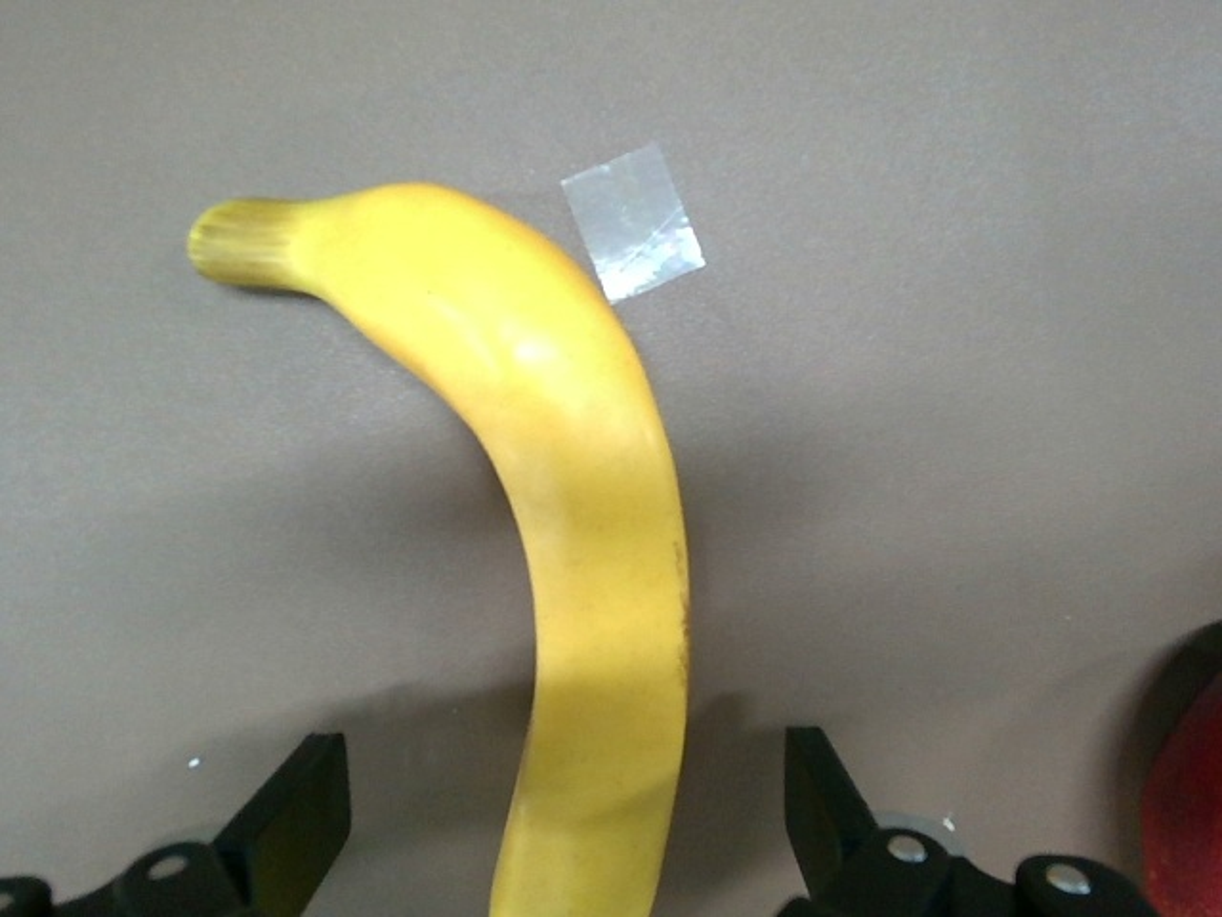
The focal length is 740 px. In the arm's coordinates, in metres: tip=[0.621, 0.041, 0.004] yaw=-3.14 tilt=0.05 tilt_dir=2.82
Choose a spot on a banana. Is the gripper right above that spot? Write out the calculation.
Banana: pixel (451, 285)
Going straight down, the gripper lands at: (570, 746)
Offset right in the picture ≈ -0.019 m
Offset up in the picture ≈ 0.098 m
Picture right, in the arm's axes = (cos(yaw), sin(yaw)) = (cos(-3.14), sin(-3.14)) = (-1.000, -0.002)
Picture up, in the arm's axes = (-sin(yaw), cos(yaw)) = (0.002, -1.000)
Move = offset right × picture right + offset up × picture up = -0.019 × (-1.000, -0.002) + 0.098 × (0.002, -1.000) = (0.019, -0.098) m
Goal = tip + move = (0.621, 0.041) + (0.019, -0.098) = (0.640, -0.057) m
Distance to move = √(0.019² + (-0.098)²) = 0.100 m
Lined up (within 0.02 m)? 0.100 ≥ 0.02, so no
